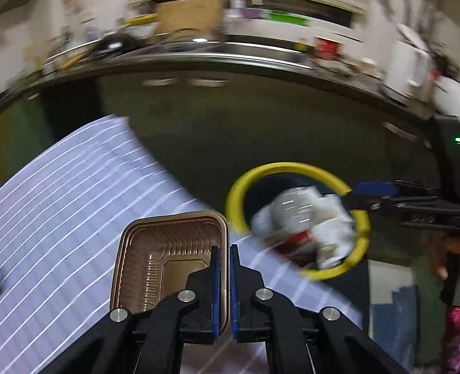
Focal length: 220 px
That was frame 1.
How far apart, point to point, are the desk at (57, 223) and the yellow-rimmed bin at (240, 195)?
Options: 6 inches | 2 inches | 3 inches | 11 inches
11 inches
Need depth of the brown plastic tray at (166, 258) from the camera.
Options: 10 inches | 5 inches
5 inches
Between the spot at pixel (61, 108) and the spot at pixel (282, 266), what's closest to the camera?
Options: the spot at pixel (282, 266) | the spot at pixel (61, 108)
the spot at pixel (282, 266)
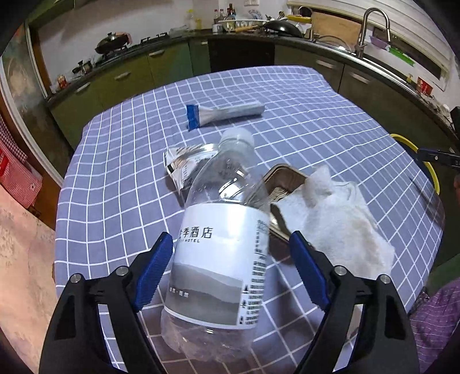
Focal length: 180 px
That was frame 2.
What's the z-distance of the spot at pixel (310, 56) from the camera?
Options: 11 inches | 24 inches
24 inches
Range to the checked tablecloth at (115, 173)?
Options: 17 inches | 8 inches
8 inches
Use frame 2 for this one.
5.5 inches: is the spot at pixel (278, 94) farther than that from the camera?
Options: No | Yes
Yes
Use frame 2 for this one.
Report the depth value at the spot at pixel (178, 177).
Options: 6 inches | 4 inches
6 inches
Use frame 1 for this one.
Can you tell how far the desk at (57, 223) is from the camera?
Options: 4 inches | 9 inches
9 inches
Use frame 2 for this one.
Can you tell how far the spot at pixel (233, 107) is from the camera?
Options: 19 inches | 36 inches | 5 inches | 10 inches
10 inches
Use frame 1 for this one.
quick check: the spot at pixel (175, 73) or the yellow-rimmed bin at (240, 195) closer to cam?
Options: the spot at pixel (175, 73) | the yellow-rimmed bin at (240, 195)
the yellow-rimmed bin at (240, 195)
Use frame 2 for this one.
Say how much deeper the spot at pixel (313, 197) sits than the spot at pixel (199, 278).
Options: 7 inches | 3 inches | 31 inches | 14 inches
3 inches
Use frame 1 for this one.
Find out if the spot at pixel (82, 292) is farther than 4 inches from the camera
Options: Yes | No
Yes
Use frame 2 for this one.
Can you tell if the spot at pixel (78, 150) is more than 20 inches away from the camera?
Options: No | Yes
No
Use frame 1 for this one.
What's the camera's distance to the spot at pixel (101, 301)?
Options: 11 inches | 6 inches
6 inches
